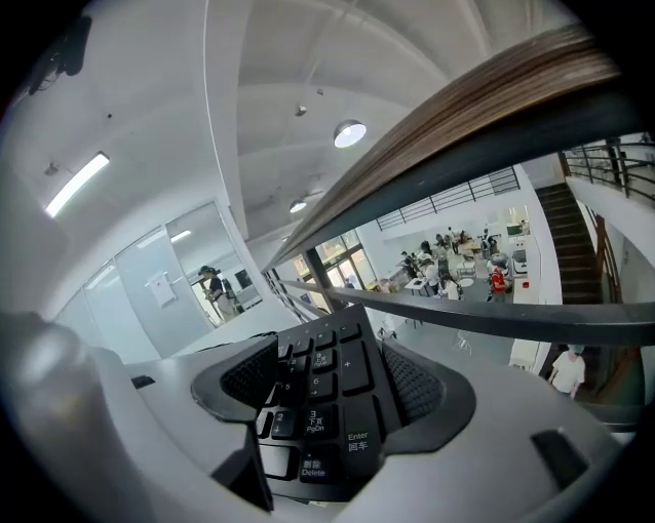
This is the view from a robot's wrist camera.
The distance between the lens and point (433, 309) is 182 millimeters.
Between point (239, 198) and point (192, 306), the distance is 1691 millimeters.
For point (390, 154) versus point (192, 306), the deeper object is point (192, 306).
From point (375, 364) to point (309, 352) it is 46 millimeters.
Seen from the camera, point (239, 198) lies at a depth of 2027 millimeters.
The z-distance from the camera to point (375, 364) is 78 millimeters.
In this image, the depth of point (379, 146) is roughly 119 millimeters.
The range from the camera to point (309, 352) is 100 millimeters.
